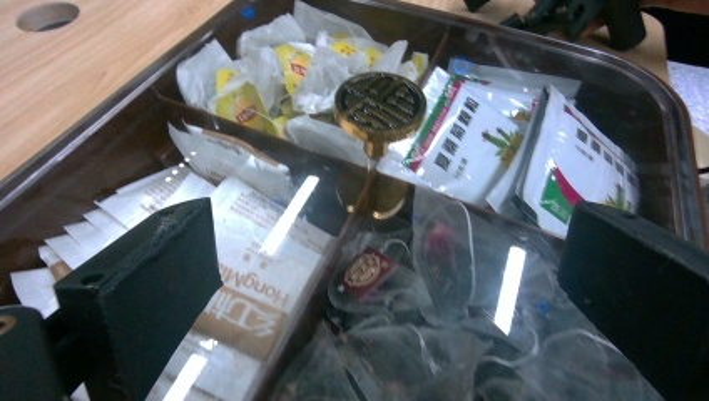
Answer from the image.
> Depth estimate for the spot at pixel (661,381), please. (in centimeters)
Approximately 6.7 cm.
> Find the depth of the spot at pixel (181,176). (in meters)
Roughly 0.197 m.
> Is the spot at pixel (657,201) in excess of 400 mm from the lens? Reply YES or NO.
NO
